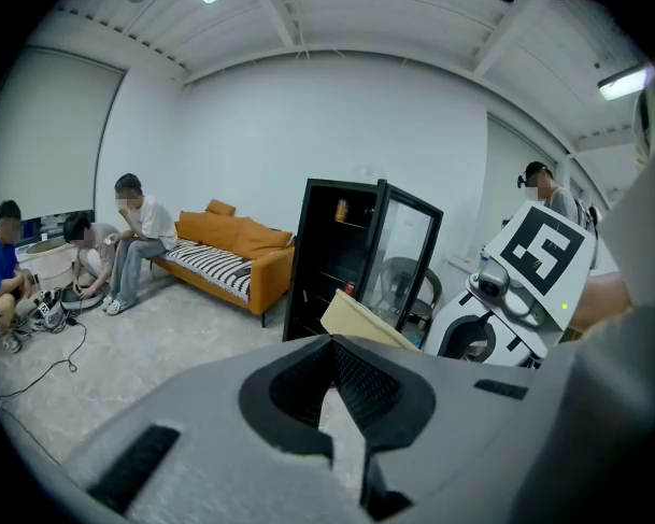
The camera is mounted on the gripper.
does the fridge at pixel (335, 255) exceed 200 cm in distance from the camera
no
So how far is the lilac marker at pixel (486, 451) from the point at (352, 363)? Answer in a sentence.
I can't find the lilac marker in this picture.
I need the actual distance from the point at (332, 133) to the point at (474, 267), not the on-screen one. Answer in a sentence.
I'd say 163.0 cm.
